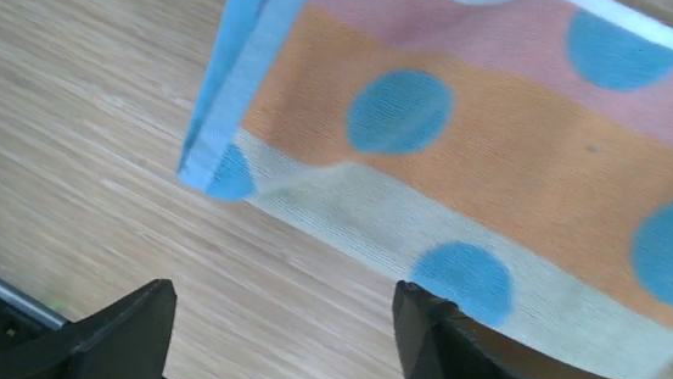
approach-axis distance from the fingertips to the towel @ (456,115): 8.8 cm
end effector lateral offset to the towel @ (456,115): right by 7.4 cm
